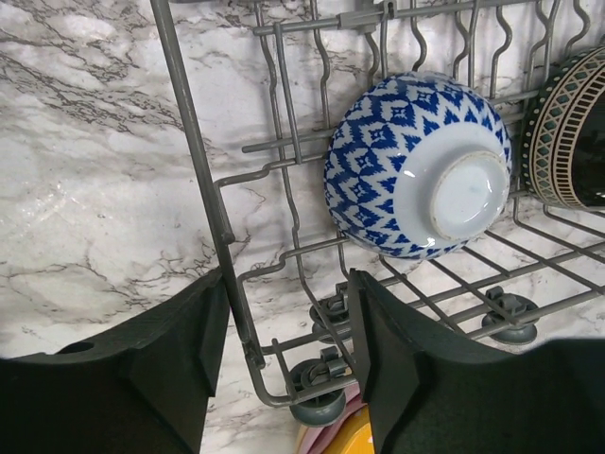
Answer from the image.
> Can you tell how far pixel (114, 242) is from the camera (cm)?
22 centimeters
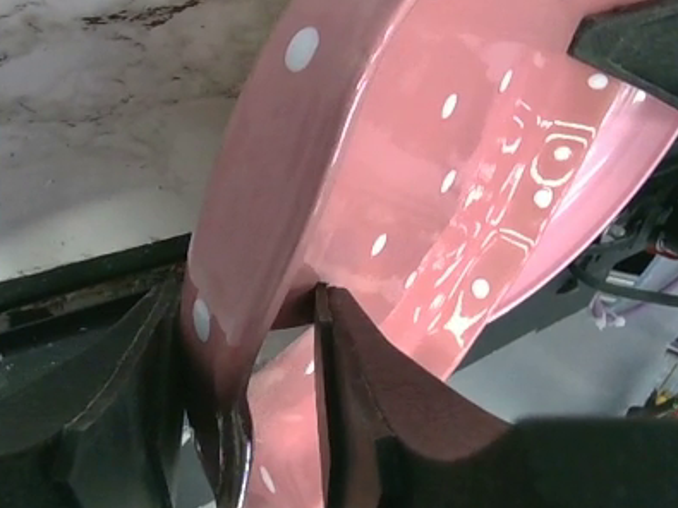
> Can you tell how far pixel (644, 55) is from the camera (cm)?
21 centimeters
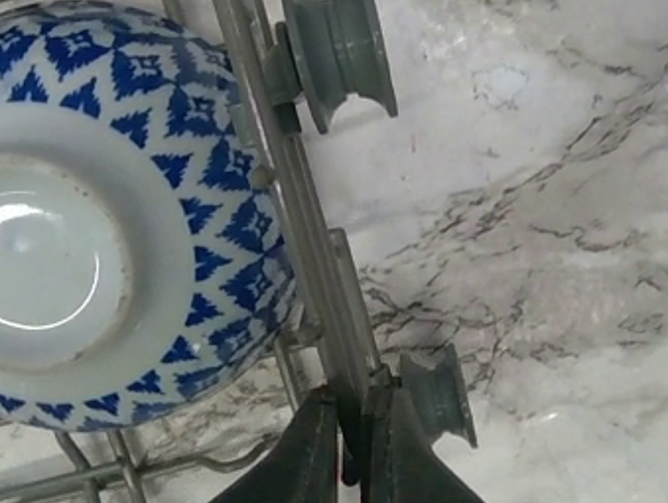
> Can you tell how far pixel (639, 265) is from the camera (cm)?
23 centimeters
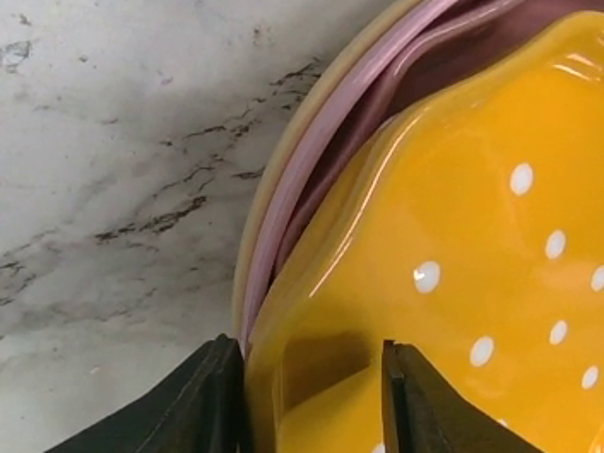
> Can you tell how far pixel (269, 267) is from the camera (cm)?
15 centimeters
